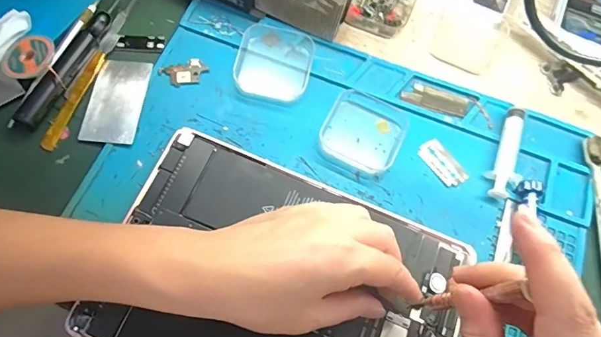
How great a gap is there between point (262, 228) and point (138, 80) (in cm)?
19.1

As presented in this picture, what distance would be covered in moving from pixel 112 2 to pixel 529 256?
0.380 meters

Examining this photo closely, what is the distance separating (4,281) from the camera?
21.5 cm

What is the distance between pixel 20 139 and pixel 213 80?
0.164 metres

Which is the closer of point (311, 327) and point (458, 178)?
point (311, 327)

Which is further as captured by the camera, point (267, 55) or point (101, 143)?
point (267, 55)

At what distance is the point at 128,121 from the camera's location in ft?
1.100

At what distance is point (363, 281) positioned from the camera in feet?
0.800

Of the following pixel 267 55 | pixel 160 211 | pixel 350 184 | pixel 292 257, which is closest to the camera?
pixel 292 257

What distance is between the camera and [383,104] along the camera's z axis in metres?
0.375

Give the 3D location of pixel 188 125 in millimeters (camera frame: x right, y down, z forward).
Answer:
(-93, -35, 344)

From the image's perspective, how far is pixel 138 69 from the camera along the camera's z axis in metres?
0.361

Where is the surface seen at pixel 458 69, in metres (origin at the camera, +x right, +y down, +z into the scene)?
(0.142, -0.090, 0.410)

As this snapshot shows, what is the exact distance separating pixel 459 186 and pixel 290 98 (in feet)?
0.509

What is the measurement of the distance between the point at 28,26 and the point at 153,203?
0.199 meters

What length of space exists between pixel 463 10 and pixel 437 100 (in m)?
0.109

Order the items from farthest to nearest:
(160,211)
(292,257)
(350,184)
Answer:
1. (350,184)
2. (160,211)
3. (292,257)

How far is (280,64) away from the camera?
1.247 ft

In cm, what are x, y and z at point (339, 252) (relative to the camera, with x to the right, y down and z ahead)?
(2.1, 4.7, 23.5)

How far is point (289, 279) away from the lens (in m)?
0.225

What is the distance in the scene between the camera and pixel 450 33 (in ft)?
1.382

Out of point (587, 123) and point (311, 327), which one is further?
point (587, 123)

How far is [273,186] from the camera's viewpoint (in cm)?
33.0
